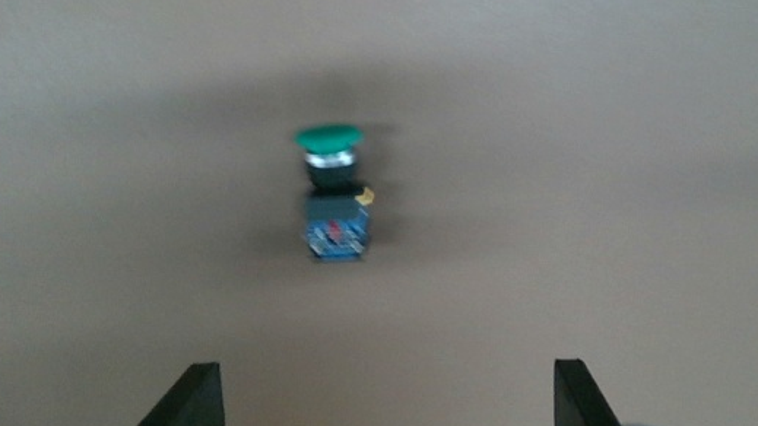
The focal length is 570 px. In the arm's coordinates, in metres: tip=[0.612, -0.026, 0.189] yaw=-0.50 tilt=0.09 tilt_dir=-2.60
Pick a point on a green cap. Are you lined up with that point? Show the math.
Green cap: pixel (329, 137)
Where the gripper would land: (420, 200)
Error right in the picture ≈ -0.053 m
Error up in the picture ≈ 0.042 m
Picture right, in the arm's axes = (cos(yaw), sin(yaw)) = (cos(-0.50), sin(-0.50)) = (0.878, -0.479)
Picture up, in the arm's axes = (-sin(yaw), cos(yaw)) = (0.479, 0.878)
Move = error right * picture right + error up * picture up = -0.053 * (0.878, -0.479) + 0.042 * (0.479, 0.878) = (-0.026, 0.062) m
New position = tip + move = (0.612, -0.026) + (-0.026, 0.062) = (0.586, 0.036) m
Distance to move = sqrt((-0.026)^2 + 0.062^2) = 0.067 m
Lined up (within 0.02 m)? 0.067 >= 0.02, so no
